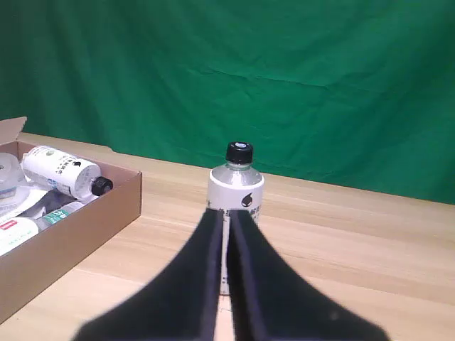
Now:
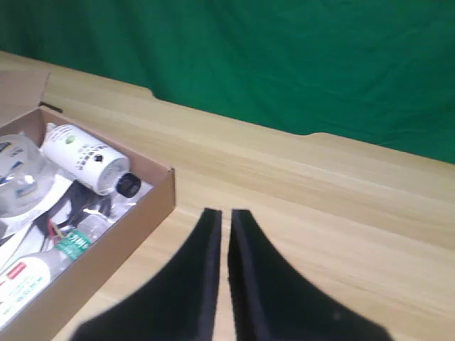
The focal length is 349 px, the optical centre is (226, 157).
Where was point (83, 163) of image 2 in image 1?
[63, 167]
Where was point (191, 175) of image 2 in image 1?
[152, 196]
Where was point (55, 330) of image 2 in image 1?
[33, 291]
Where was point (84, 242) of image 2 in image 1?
[67, 216]
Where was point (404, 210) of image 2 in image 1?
[328, 212]
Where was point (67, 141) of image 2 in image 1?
[47, 154]
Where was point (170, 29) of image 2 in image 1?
[125, 115]
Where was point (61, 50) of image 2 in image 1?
hidden
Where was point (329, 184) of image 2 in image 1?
[268, 199]
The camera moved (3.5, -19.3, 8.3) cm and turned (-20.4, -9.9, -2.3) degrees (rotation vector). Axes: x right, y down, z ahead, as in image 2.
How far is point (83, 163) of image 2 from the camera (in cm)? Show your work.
Same point in image 1: (63, 167)
Lens distortion: small
Without the rotation = (63, 167) rotated by (20.4, 9.9, 2.3) degrees = (127, 36)
Parallax in y = 36 - 163 = -127 px
Pixels from centre = 36 - 157 = -121 px
Depth = (focal length * move down - pixels from centre * move ahead) / parallax = (349 * (-19.3) - (-121) * 8.3) / (-127) = (-6735.7 - (-1004.3)) / (-127) = -5731.4 / (-127) = 45.1 cm
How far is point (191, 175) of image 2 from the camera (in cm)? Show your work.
Same point in image 1: (152, 196)
Lens distortion: small
Without the rotation = (152, 196) rotated by (20.4, 9.9, 2.3) degrees = (214, 68)
Parallax in y = 68 - 175 = -107 px
Pixels from centre = 68 - 157 = -89 px
Depth = (focal length * move down - pixels from centre * move ahead) / parallax = (349 * (-19.3) - (-89) * 8.3) / (-107) = (-6735.7 - (-738.7)) / (-107) = -5997 / (-107) = 56.0 cm
